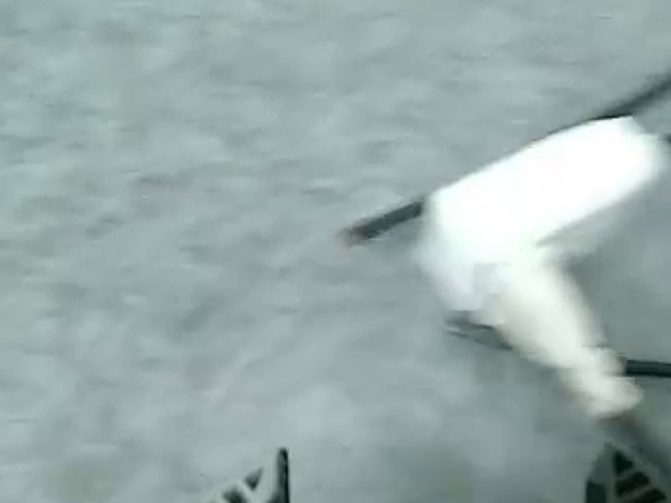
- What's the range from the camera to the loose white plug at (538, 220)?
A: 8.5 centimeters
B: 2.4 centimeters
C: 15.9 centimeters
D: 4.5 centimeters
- C: 15.9 centimeters
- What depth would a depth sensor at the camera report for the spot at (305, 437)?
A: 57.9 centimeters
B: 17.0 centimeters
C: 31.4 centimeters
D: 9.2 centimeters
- B: 17.0 centimeters
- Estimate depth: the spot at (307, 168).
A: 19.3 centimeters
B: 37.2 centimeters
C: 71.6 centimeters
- A: 19.3 centimeters
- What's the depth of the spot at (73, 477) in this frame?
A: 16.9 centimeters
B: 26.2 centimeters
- A: 16.9 centimeters
